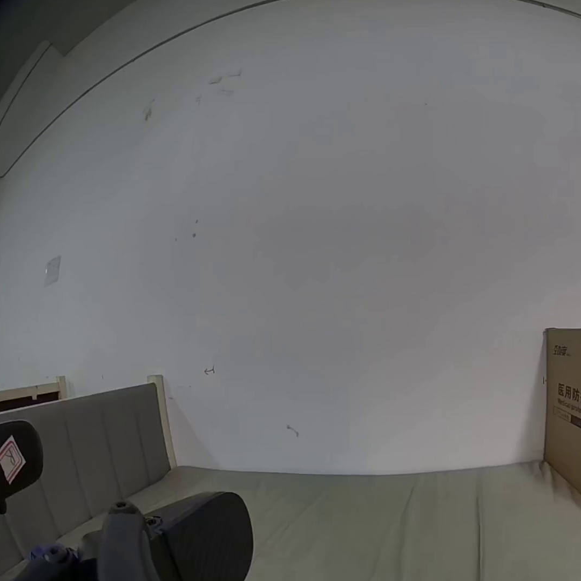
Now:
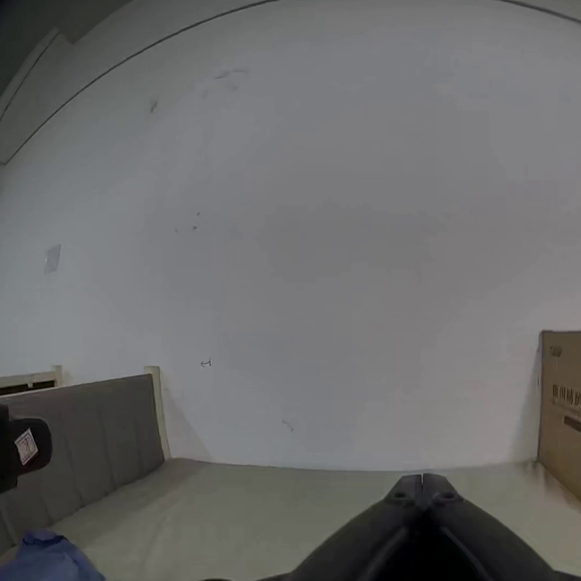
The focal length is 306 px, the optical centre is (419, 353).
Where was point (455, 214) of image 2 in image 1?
[455, 214]
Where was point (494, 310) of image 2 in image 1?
[497, 310]
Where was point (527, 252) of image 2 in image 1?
[528, 251]
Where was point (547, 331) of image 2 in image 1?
[551, 329]
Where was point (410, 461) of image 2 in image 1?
[414, 464]
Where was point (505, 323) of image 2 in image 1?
[509, 322]
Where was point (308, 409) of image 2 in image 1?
[313, 414]
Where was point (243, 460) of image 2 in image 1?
[249, 467]
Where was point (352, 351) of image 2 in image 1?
[355, 355]
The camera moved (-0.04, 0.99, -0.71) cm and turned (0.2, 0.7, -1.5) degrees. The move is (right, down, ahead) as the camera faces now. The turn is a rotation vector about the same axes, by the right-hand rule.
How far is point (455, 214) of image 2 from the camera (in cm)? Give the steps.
In image 1: (455, 214)
Lens distortion: too large to triangulate
Depth ≈ 102.9 cm
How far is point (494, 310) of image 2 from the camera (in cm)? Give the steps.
In image 1: (497, 310)
Lens distortion: small
Corrected for the turn = (497, 310) rotated by (-0.2, -0.7, 1.5) degrees = (494, 313)
Disparity in y = 313 − 310 = 3 px, too small to triangulate
Depth ≈ 105.7 cm
